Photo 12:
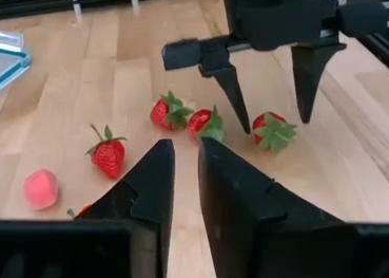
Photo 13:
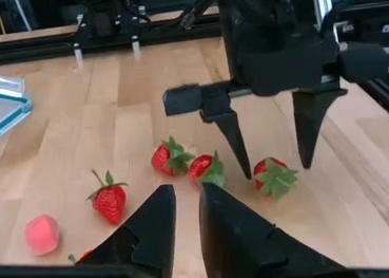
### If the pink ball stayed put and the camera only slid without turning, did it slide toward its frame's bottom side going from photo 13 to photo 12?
Yes

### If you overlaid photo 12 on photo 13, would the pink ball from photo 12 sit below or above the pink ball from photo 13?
Above

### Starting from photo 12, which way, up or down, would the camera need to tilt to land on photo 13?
Up

